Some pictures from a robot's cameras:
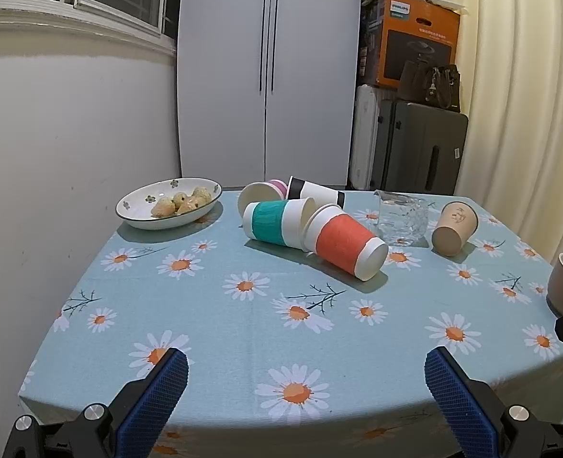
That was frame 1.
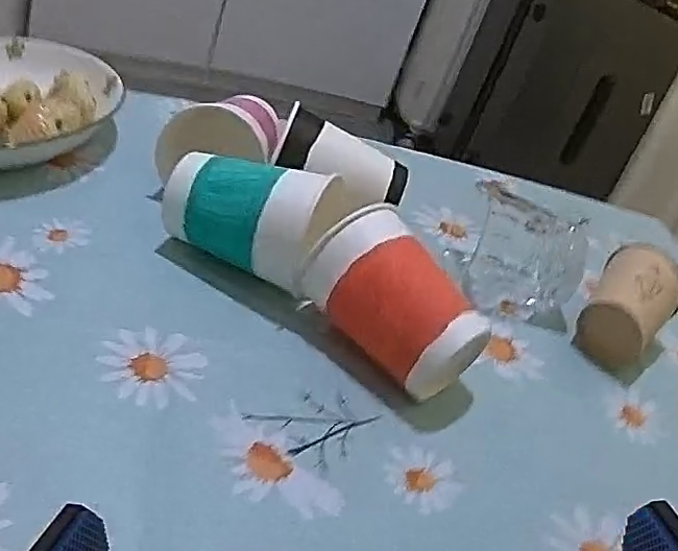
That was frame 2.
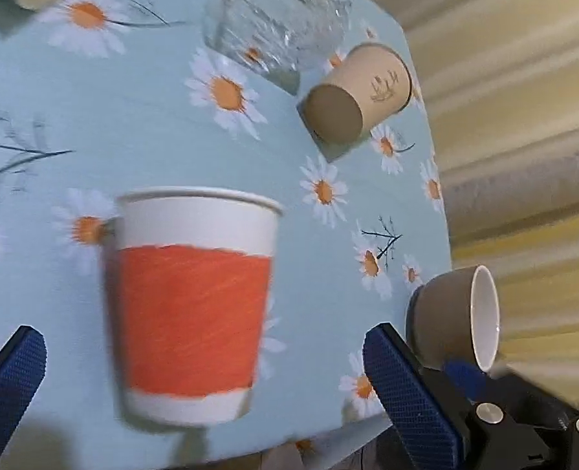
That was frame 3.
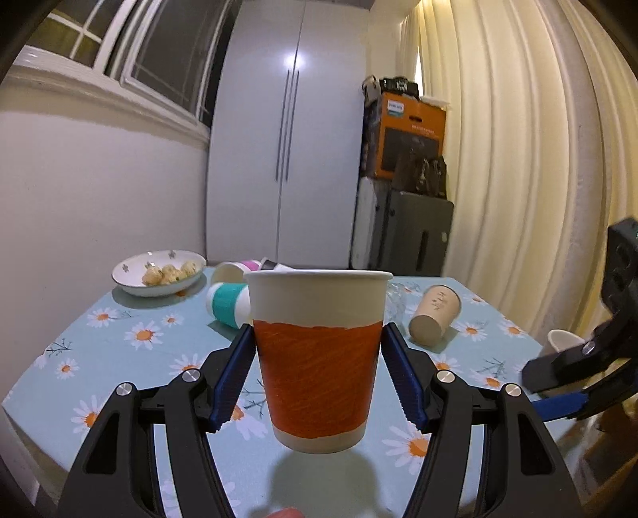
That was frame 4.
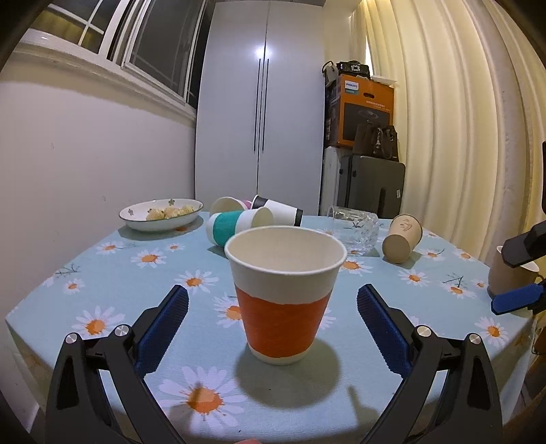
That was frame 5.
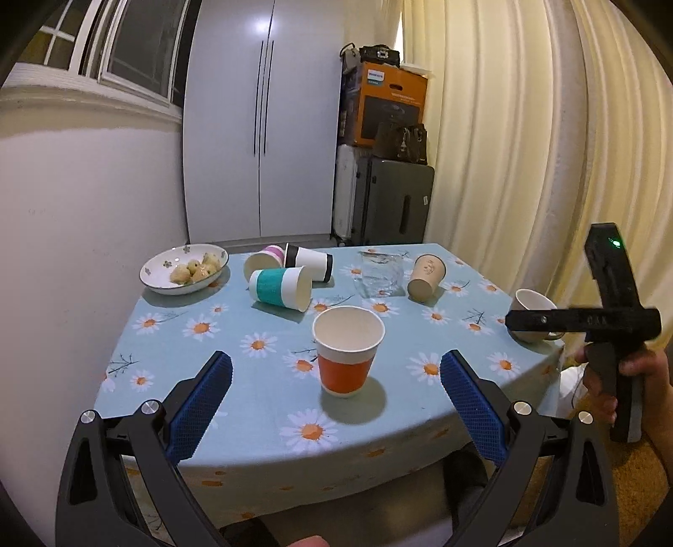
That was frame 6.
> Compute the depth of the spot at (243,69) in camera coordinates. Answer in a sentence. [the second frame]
The camera is 163.7 centimeters from the spot at (243,69).
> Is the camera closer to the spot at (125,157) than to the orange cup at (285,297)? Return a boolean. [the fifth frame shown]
False
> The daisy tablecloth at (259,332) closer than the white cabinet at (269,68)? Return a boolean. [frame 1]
True
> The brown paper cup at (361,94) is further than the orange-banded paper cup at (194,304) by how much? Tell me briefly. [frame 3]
13.5 centimeters.
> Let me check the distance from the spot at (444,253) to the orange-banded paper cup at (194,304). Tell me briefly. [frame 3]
About 38.5 centimeters.
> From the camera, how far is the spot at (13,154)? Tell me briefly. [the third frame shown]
About 14.7 centimeters.
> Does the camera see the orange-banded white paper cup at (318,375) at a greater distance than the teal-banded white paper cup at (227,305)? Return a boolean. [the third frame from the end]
False
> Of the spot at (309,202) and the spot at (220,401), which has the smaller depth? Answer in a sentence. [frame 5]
The spot at (220,401) is nearer.
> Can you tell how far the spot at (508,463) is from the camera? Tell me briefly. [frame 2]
Depth: 32.6 centimeters.
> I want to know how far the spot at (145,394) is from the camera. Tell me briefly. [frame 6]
Around 23.9 centimeters.
